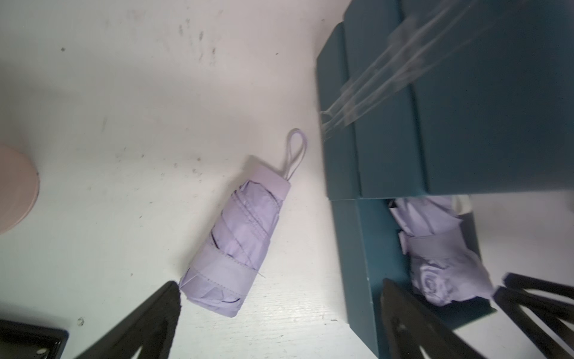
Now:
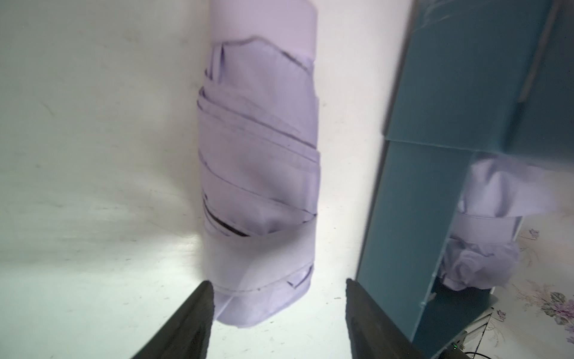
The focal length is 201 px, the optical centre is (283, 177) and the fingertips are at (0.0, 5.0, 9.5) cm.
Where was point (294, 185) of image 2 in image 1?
[249, 241]
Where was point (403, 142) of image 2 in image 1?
[335, 201]
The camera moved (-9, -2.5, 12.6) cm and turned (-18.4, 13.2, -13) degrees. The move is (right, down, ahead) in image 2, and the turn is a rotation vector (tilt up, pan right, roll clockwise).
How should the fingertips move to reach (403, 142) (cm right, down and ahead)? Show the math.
Same point in image 1: (335, 201)
Lens distortion: small
Without the rotation = (335, 201) rotated by (18.4, -13.2, 13) degrees = (289, 142)
Disparity in x = 289 − 403 = -114 px
Pixels from centre = 289 − 283 = 6 px
Depth = (focal length × move right − pixels from centre × move ahead) / disparity = (201 × (-9) − 6 × 12.6) / (-114) = (-1809 − 75.6) / (-114) = -1884.6 / (-114) = 16.5 cm
Right of the camera ≈ 9.9 cm
Down from the camera ≈ -2.7 cm
From the fingertips = (right, down, depth) − fingertips = (9.9, -2.7, 16.5) − (0.0, 5.0, 9.5) = (9.9, -7.7, 7.0) cm
If I closed now, would that point be between the fingertips? no
